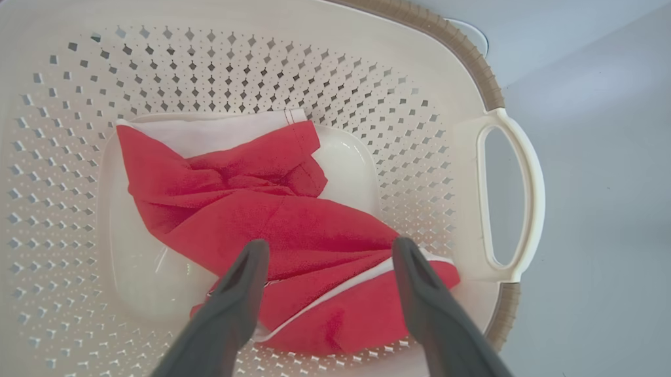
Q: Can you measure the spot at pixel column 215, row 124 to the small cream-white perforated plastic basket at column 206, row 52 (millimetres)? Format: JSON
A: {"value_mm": 64}
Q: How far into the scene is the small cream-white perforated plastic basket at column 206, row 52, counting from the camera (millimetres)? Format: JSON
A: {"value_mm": 197}
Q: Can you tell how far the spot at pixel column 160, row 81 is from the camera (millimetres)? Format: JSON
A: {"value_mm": 210}
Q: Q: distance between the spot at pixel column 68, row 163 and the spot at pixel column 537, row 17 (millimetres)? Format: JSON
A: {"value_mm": 317}
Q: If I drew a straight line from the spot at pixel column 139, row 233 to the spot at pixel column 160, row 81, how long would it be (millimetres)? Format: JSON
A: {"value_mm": 130}
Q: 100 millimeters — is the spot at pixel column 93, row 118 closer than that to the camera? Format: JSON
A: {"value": false}
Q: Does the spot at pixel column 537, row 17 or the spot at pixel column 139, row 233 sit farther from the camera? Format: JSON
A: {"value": "spot at pixel column 139, row 233"}
